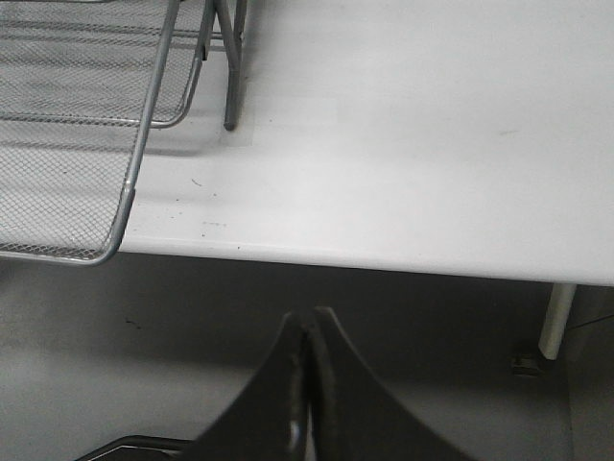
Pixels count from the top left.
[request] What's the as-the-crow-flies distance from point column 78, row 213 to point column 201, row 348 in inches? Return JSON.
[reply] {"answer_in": 30}
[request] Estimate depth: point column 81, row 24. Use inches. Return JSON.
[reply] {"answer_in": 19}
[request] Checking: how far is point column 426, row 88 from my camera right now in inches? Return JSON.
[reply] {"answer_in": 17}
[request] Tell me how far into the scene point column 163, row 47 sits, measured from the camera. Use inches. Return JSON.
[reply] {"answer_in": 13}
